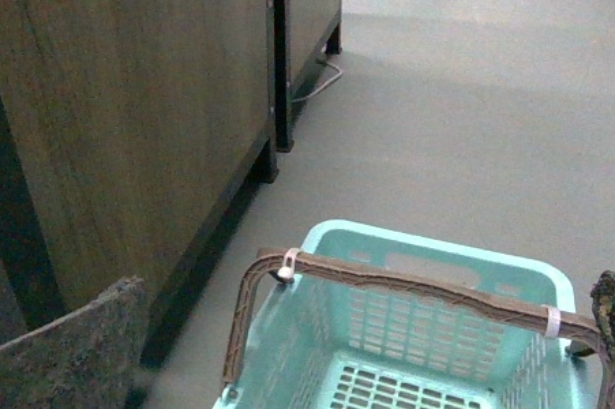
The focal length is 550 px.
Query: I'm the arm. In my wrist camera, how far is the brown handle at pixel (499, 306) above or below where I'm pointing, in inches? Answer in JSON. Positive means down.
Result: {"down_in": 7.8}
Query: Left/right offset of the brown handle at pixel (499, 306) with respect to the end effector, in inches? Answer in JSON. Positive means right.
Result: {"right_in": 4.8}
Query: how far till the fingertips are even with the brown handle at pixel (499, 306)
Report lengths in inches. Answer in JSON.
Result: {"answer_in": 7.9}
